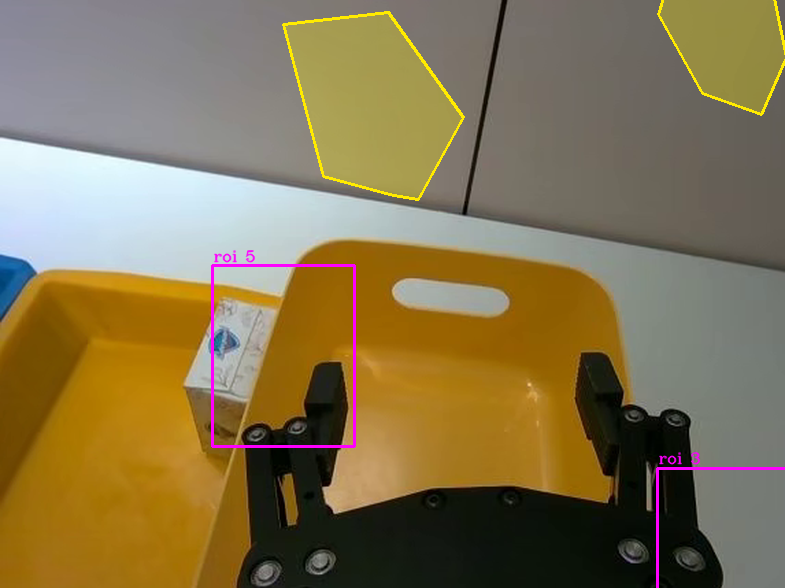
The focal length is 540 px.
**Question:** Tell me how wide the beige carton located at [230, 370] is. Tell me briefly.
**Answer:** Just about 3 cm.

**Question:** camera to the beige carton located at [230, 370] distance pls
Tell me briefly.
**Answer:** Maybe 29 cm.

